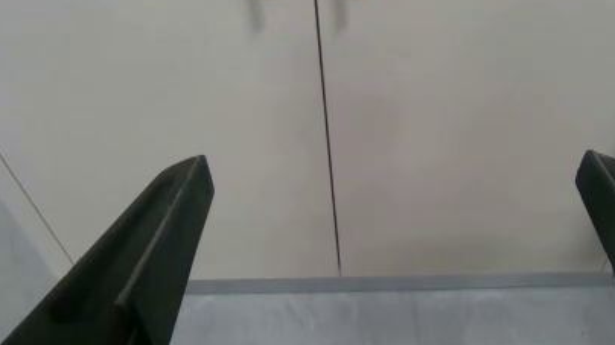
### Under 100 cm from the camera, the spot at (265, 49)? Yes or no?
yes

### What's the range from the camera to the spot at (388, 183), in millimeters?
626 mm

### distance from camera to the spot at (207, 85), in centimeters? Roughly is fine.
55 cm

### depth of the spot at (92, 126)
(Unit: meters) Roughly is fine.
0.60 m

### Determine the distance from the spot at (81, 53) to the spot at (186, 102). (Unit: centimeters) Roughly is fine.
11 cm

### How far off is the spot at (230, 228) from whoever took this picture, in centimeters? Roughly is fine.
70 cm

